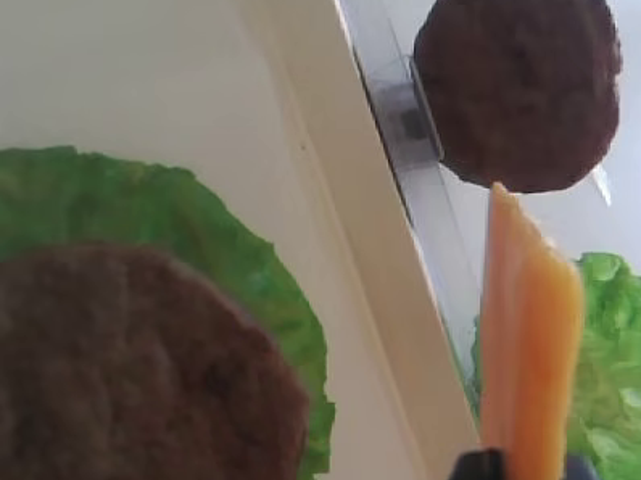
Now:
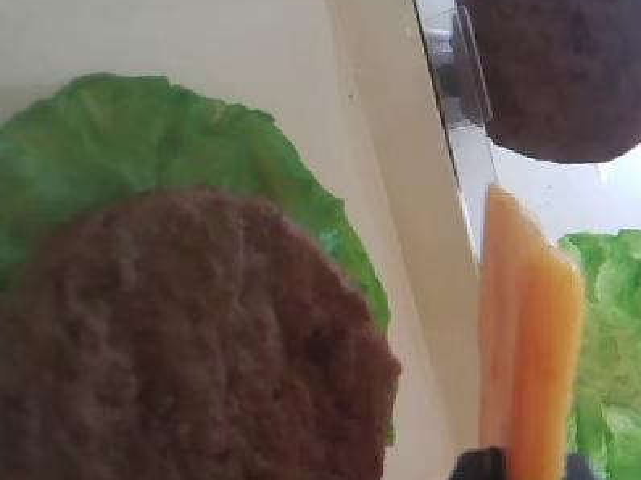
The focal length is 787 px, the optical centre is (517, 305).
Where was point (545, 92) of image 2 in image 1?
[498, 126]
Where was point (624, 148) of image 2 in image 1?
[578, 175]
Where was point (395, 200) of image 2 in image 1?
[353, 240]
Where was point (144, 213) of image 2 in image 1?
[18, 267]
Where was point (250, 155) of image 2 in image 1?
[171, 209]
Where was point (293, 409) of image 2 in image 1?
[189, 439]
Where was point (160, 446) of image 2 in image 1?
[37, 474]
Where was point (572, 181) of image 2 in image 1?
[570, 209]
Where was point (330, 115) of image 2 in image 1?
[280, 166]
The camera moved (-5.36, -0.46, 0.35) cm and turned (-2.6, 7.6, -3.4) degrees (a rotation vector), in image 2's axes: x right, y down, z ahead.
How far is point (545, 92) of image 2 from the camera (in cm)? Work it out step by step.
Match in image 1: (498, 126)
Lens distortion: small
With the camera's turn undone = (498, 126) rotated by (2.6, -7.6, 3.4) degrees = (404, 82)
Parallax in x = 404 - 545 = -141 px
Pixels from centre = 404 - 517 = -113 px
Depth = (focal length * move right - pixels from centre * move ahead) / parallax = (787 * (-5.36) - (-113) * 0.35) / (-141) = (-4218.32 - (-39.55)) / (-141) = -4178.77 / (-141) = 29.6 cm
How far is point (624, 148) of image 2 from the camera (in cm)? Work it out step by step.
Match in image 1: (578, 175)
Lens distortion: small
With the camera's turn undone = (578, 175) rotated by (2.6, -7.6, 3.4) degrees = (482, 139)
Parallax in x = 482 - 624 = -142 px
Pixels from centre = 482 - 517 = -35 px
Depth = (focal length * move right - pixels from centre * move ahead) / parallax = (787 * (-5.36) - (-35) * 0.35) / (-142) = (-4218.32 - (-12.25)) / (-142) = -4206.07 / (-142) = 29.6 cm
